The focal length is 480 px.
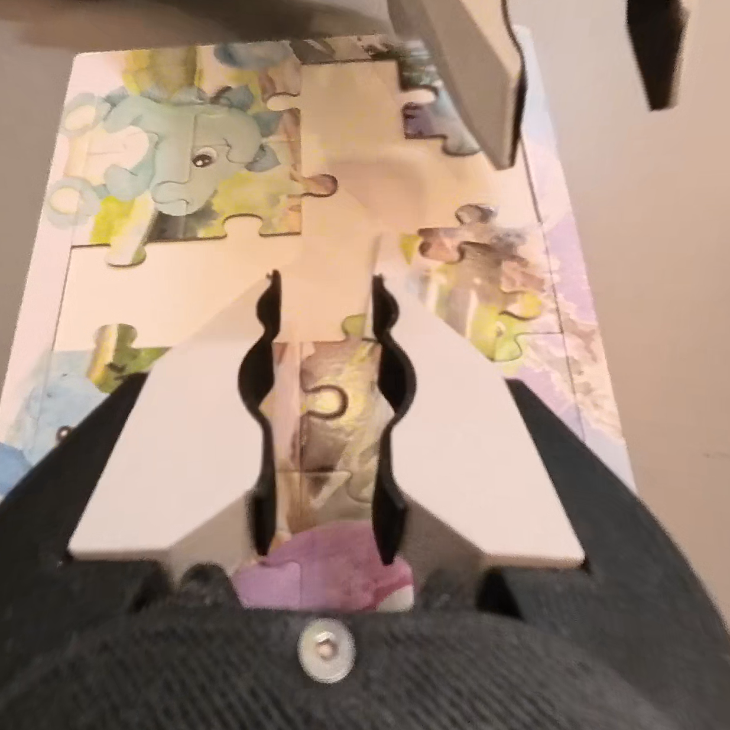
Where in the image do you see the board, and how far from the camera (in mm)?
[191,288], 178 mm

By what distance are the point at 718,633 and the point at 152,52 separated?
0.28 metres

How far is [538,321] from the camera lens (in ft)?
0.58

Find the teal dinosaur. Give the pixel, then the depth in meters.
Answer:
(185, 152), 0.194 meters

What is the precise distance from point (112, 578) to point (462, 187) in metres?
0.18

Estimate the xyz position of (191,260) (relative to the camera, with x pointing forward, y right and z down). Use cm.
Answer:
(18.1, -7.0, -4.3)

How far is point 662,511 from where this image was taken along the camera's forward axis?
0.533ft

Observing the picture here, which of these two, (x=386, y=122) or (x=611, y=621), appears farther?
(x=386, y=122)

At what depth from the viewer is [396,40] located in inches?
8.37

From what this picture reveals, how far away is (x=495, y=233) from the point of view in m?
0.19

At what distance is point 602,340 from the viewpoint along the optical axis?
177mm

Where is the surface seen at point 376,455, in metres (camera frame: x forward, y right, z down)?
(0.163, 0.003, 0.029)

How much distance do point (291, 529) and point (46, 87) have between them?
0.746 feet

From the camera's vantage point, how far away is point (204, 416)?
0.08m

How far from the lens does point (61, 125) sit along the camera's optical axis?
197mm

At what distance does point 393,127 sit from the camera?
7.86 inches

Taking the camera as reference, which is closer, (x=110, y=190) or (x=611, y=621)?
(x=611, y=621)

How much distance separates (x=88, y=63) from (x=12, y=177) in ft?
0.23
